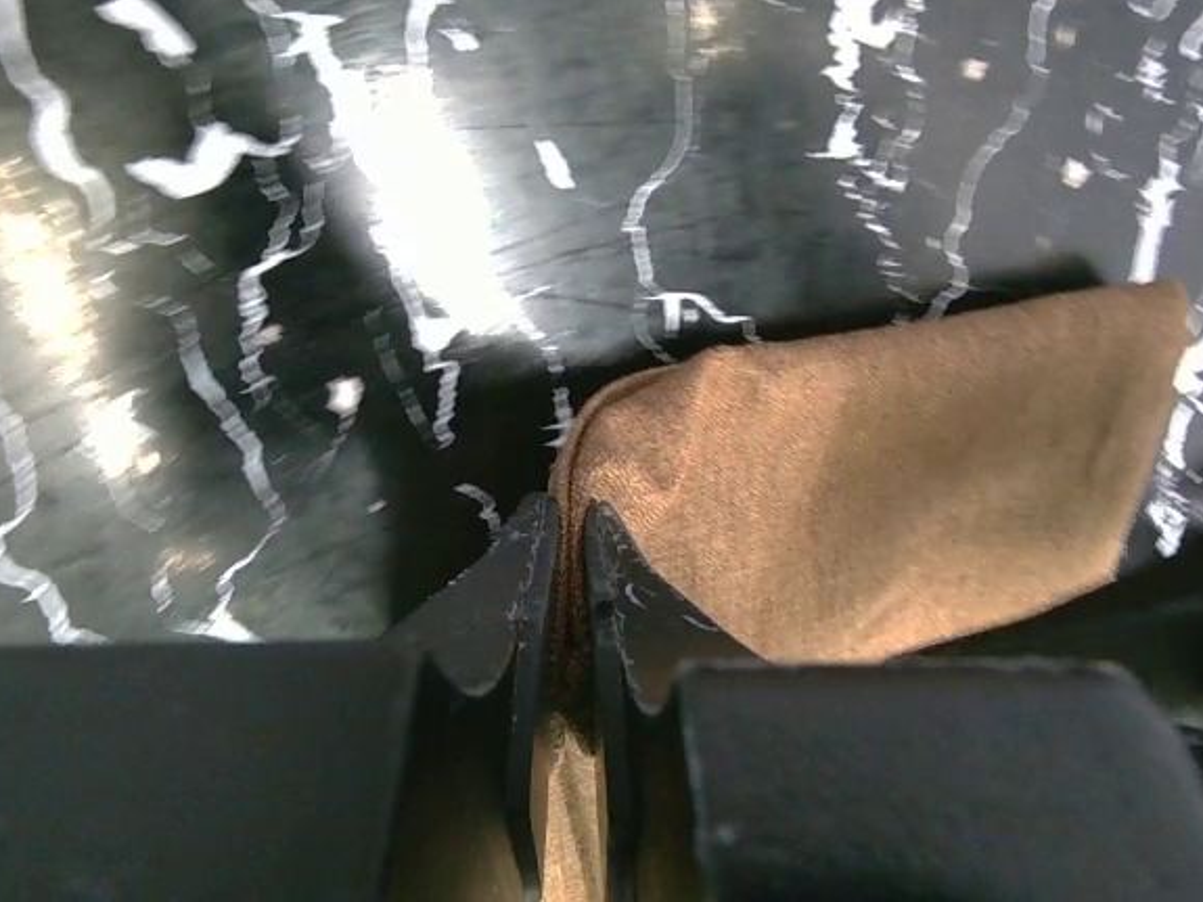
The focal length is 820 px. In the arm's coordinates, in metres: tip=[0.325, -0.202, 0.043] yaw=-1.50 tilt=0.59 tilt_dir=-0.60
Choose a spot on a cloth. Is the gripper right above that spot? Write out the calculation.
Cloth: pixel (869, 494)
Going straight down, the gripper lands at: (520, 441)
Error right in the image ≈ 0.094 m
Error up in the image ≈ -0.029 m
Image right, in the arm's axes = (cos(yaw), sin(yaw)) = (cos(-1.50), sin(-1.50)) = (0.071, -0.997)
Image up, in the arm's axes = (-sin(yaw), cos(yaw)) = (0.997, 0.071)
Move = error right * image right + error up * image up = 0.094 * (0.071, -0.997) + (-0.029) * (0.997, 0.071) = (-0.022, -0.096) m
Goal = tip + move = (0.325, -0.202) + (-0.022, -0.096) = (0.303, -0.298) m
Distance to move = sqrt((-0.022)^2 + (-0.096)^2) = 0.098 m
Lined up (within 0.02 m)? 0.098 >= 0.02, so no
